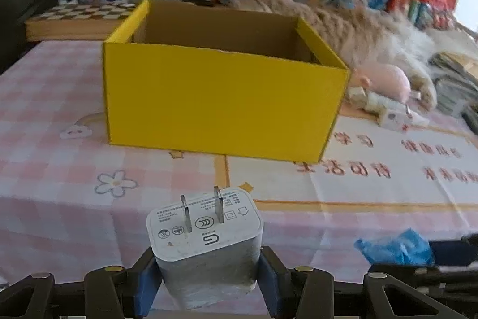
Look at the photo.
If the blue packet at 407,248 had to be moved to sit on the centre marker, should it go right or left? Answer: left
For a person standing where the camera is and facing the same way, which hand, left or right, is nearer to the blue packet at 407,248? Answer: right
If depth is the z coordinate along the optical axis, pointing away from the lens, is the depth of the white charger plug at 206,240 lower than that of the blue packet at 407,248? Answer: yes
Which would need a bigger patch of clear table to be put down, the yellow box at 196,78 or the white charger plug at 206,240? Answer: the yellow box
